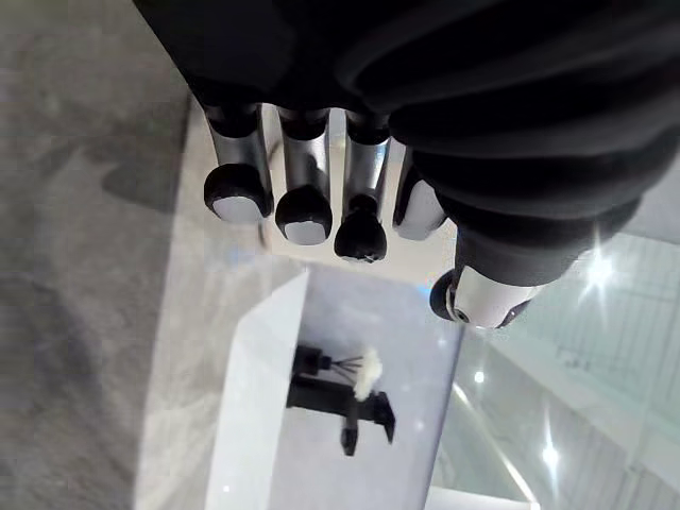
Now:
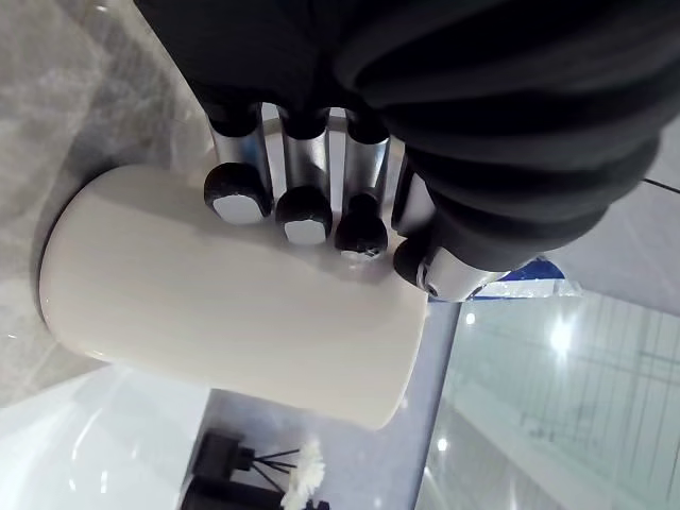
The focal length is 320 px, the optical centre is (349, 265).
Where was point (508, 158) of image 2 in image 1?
on the gripper
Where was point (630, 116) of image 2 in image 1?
on the gripper
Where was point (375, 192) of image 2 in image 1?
on the gripper
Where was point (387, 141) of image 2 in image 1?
on the gripper
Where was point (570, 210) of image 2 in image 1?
on the gripper
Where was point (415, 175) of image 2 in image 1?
on the gripper
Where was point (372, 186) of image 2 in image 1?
on the gripper
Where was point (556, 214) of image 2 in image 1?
on the gripper
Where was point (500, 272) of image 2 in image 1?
on the gripper
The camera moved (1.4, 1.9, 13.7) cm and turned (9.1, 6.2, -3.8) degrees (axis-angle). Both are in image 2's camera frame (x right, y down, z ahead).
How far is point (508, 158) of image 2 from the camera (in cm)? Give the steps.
In image 1: it moves with the camera, so can't triangulate
Estimated depth ≈ 5.5 cm
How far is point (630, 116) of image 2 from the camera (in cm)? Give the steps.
In image 1: it moves with the camera, so can't triangulate
Estimated depth ≈ 4.6 cm
